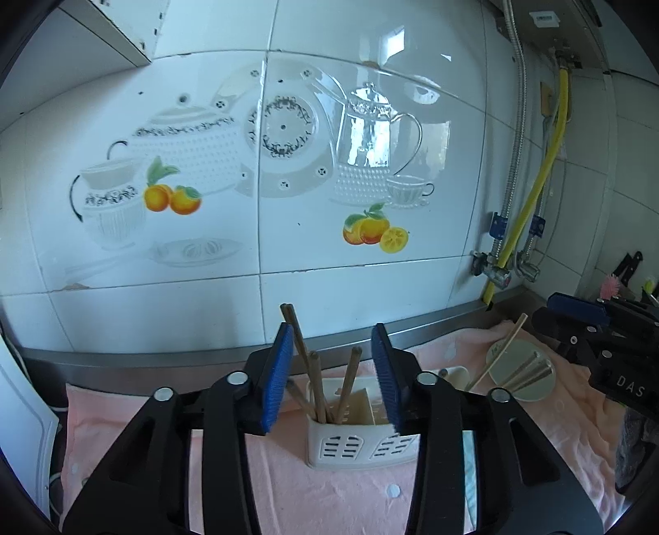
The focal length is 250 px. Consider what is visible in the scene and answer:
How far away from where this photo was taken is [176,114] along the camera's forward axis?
178 mm

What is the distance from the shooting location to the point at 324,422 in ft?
0.66

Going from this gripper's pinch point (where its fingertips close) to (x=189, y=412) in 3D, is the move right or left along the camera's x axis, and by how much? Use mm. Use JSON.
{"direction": "left", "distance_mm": 48}

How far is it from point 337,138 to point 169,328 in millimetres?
306

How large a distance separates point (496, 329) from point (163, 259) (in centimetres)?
62.9

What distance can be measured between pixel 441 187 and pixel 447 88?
148mm

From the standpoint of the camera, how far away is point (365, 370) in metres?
0.37

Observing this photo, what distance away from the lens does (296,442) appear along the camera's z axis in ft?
0.97

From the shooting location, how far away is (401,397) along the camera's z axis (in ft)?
0.24

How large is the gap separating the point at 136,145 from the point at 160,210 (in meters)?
0.08

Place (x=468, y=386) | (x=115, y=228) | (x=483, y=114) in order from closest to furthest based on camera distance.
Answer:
(x=115, y=228)
(x=468, y=386)
(x=483, y=114)

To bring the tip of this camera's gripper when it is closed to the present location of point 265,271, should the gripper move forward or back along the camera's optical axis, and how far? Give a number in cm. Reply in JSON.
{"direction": "forward", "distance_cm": 15.6}

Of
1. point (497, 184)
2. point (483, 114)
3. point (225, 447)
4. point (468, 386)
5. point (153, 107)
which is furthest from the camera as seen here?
point (497, 184)

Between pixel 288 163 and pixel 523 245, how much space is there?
49.0cm

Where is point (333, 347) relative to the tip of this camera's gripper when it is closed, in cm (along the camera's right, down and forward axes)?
(0.1, 8.0, 21.7)

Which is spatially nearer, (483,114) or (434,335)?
(483,114)

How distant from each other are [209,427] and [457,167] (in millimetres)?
390

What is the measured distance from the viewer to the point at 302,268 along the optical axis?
11.88 inches

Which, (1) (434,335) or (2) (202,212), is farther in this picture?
(1) (434,335)

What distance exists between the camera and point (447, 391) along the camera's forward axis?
70 mm

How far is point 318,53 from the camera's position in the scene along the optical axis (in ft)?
0.65

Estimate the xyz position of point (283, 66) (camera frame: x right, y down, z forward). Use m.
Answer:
(-0.049, -0.201, 0.193)

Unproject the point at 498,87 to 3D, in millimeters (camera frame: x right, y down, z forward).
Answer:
(283, -305, 279)

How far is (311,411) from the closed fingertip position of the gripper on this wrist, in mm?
109

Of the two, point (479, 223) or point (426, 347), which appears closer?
point (479, 223)

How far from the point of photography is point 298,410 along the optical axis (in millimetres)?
347

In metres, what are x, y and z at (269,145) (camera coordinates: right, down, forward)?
(-0.062, -0.121, 0.229)
